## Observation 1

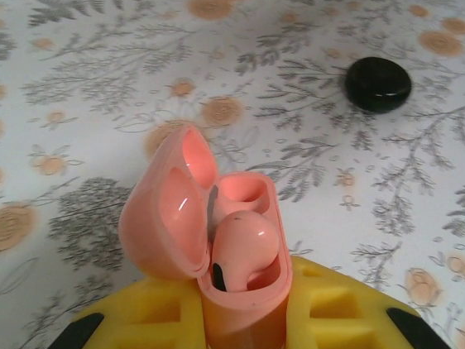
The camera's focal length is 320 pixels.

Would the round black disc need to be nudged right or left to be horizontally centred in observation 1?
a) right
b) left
b
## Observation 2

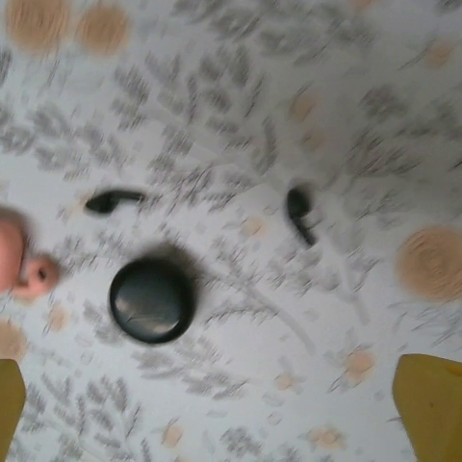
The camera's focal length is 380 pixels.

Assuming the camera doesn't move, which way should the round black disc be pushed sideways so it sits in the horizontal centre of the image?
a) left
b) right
b
